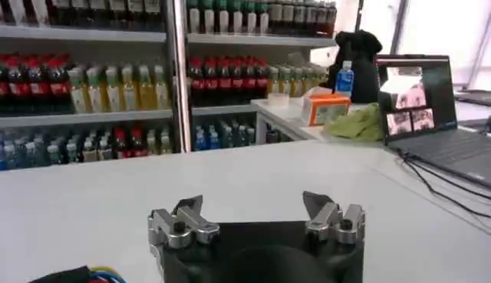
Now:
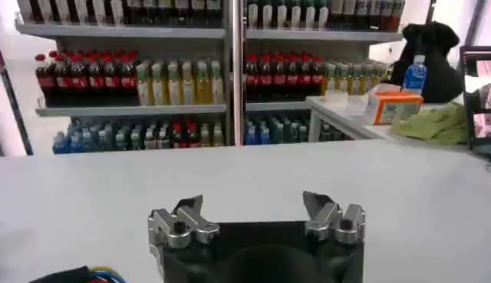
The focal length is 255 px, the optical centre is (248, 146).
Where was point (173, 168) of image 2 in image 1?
[102, 182]
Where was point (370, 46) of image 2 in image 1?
[311, 50]
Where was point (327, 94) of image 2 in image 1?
[270, 98]
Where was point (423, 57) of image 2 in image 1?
[350, 62]
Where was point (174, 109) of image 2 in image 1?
[115, 116]
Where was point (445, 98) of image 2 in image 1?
[372, 98]
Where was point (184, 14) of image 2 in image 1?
[121, 17]
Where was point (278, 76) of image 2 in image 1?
[223, 80]
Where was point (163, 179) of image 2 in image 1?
[89, 194]
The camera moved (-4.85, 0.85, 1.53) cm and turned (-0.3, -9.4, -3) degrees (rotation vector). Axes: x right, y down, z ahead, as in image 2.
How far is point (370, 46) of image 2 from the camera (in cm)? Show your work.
Same point in image 1: (311, 50)
Lens distortion: small
Corrected for the turn = (311, 50) rotated by (0.3, 9.4, 3) degrees = (363, 48)
Shift in x = 363 - 370 = -7 px, too small to triangulate
Depth by eye: about 170.4 cm
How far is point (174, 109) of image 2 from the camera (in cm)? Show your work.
Same point in image 1: (115, 116)
Lens distortion: small
Corrected for the turn = (115, 116) rotated by (0.3, 9.4, 3) degrees = (166, 111)
Shift in x = 166 - 174 = -8 px, too small to triangulate
Depth by eye: about 126.4 cm
